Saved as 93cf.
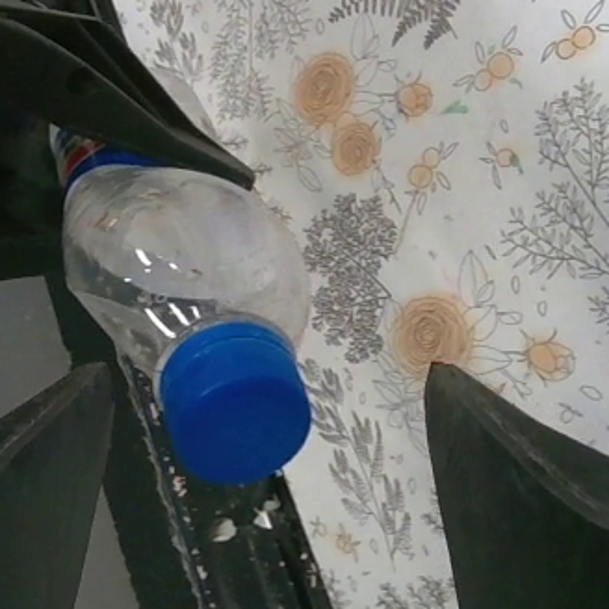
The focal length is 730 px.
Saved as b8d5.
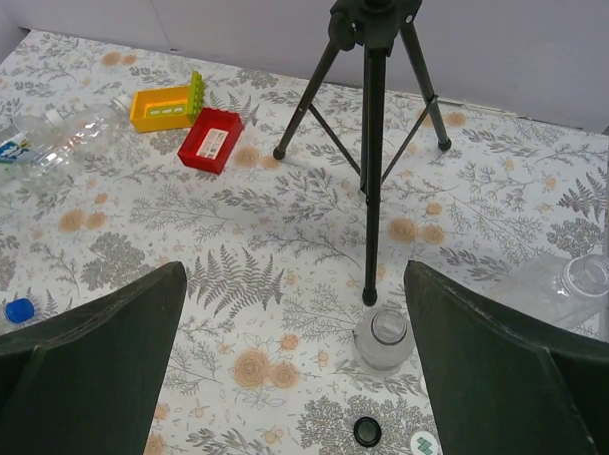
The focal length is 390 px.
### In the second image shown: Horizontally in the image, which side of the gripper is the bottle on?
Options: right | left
right

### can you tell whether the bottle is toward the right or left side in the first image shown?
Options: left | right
left

